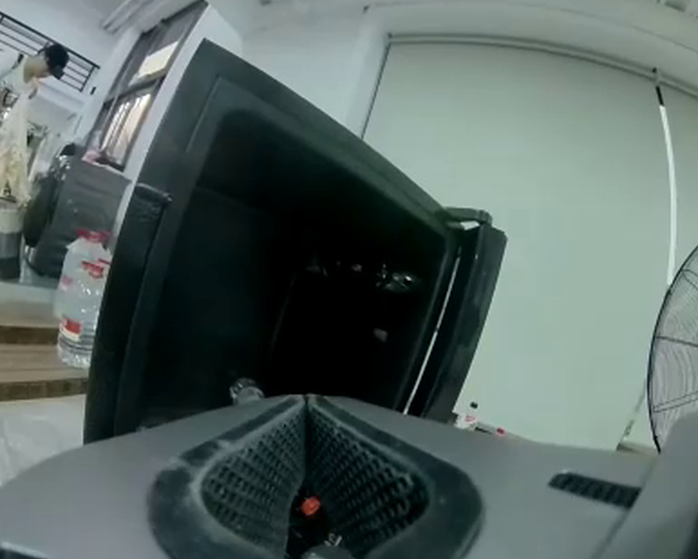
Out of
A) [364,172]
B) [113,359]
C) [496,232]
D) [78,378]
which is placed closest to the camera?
[113,359]

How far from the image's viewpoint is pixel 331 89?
62.50 inches

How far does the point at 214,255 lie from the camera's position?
1.589ft

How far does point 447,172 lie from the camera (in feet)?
5.031

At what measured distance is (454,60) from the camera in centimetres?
160.8

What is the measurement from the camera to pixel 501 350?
52.78 inches

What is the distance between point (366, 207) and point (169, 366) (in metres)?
0.478

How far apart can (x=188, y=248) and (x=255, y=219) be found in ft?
0.478

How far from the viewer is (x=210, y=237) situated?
47.1 centimetres

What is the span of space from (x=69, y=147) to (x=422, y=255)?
5721mm

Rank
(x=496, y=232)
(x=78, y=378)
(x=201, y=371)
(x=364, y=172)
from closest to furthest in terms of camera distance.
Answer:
1. (x=364, y=172)
2. (x=496, y=232)
3. (x=201, y=371)
4. (x=78, y=378)

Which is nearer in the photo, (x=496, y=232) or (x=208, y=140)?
(x=208, y=140)

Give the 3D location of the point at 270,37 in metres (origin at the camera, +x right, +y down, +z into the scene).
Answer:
(-0.628, -2.160, 1.869)

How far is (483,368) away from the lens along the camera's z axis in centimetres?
135.8

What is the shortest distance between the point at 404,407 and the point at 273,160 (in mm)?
408

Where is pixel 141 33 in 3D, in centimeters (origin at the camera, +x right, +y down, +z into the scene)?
(-444.5, -557.5, 373.9)

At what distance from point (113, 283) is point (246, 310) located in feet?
1.377

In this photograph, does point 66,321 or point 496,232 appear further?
point 66,321

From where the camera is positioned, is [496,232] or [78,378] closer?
[496,232]

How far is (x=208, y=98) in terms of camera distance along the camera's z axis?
164mm

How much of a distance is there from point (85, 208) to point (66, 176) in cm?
30.7

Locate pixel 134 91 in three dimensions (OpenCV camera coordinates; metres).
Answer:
(-3.437, -3.126, 3.114)

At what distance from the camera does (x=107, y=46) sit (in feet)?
11.150
